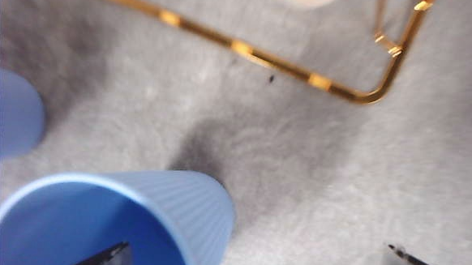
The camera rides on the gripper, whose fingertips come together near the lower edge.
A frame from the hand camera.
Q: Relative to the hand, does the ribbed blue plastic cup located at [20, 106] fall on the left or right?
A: left
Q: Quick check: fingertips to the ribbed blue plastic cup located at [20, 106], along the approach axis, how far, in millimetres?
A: 98 millimetres
